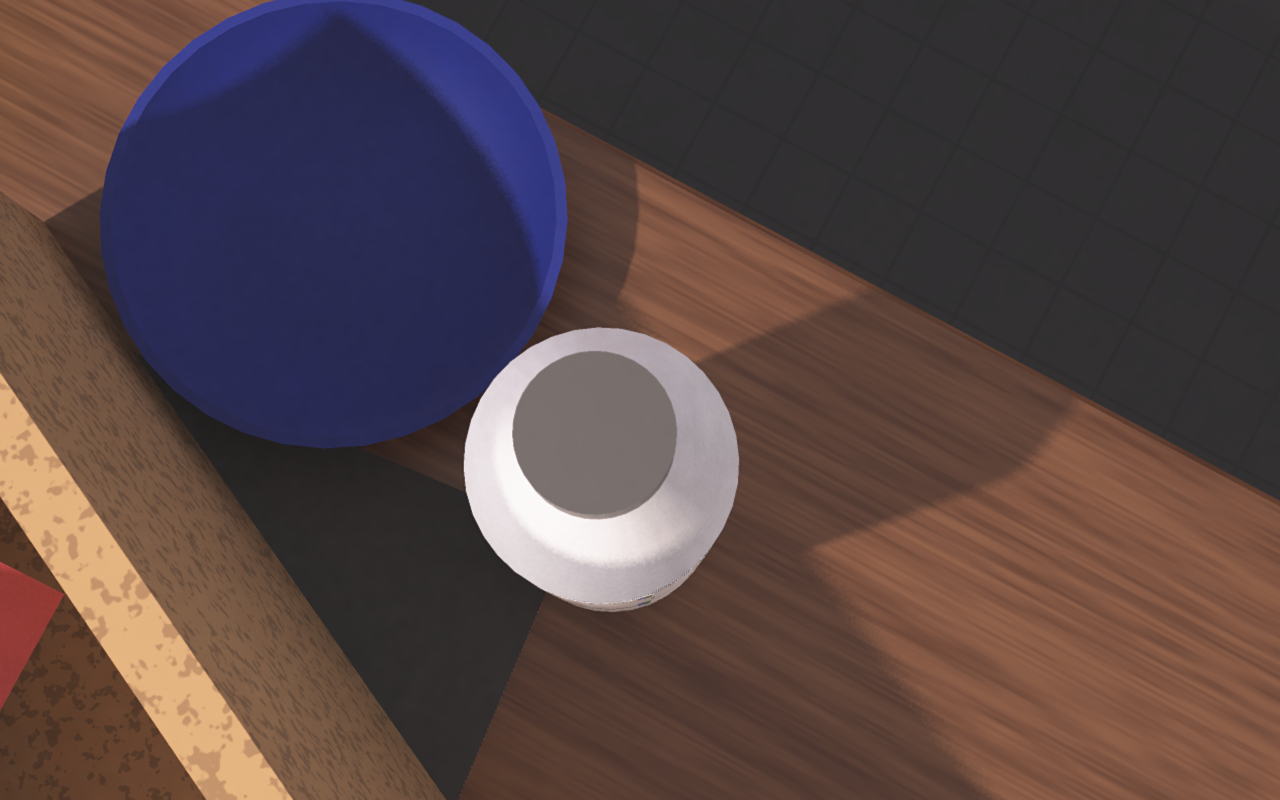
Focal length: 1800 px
measured distance the bowl @ column 333, row 220 to the bottle @ column 602, row 467:
21.9 centimetres
true distance the point at column 64, row 765 to the point at column 702, row 469:
23.6 centimetres
depth to the point at column 64, row 765:
50.0 centimetres
depth margin the point at column 1146, row 215 over the bottle @ column 602, row 467:
94.3 centimetres
greater camera distance (the bowl @ column 333, row 220, the point at column 624, row 338):
The bowl @ column 333, row 220
direct distance the point at column 57, row 785–the point at column 55, row 559:
18.3 centimetres
